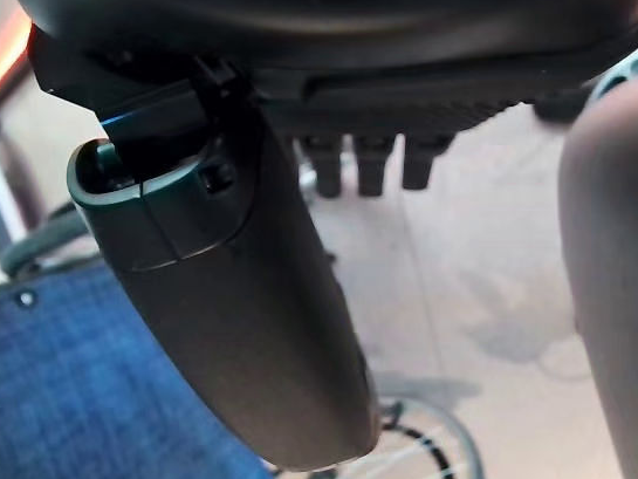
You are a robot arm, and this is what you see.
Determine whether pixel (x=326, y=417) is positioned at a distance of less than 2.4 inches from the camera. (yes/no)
no
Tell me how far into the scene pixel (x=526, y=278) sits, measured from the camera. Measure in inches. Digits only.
24.9
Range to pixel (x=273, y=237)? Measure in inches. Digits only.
2.6
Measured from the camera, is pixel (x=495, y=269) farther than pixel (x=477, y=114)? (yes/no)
yes
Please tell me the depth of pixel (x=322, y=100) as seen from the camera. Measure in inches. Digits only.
2.4
